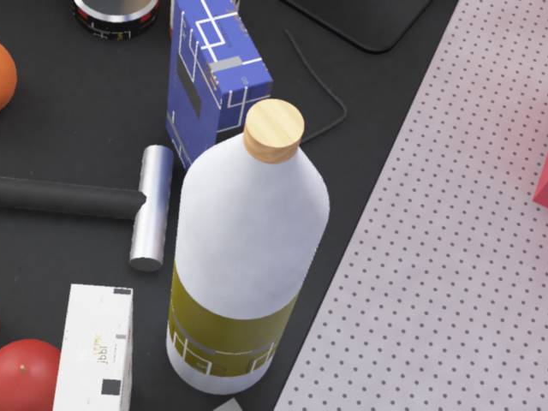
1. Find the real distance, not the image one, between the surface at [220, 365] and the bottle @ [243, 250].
roughly 174 millimeters
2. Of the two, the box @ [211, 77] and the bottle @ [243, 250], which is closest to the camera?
the bottle
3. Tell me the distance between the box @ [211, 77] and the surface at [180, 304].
roughly 167 millimeters
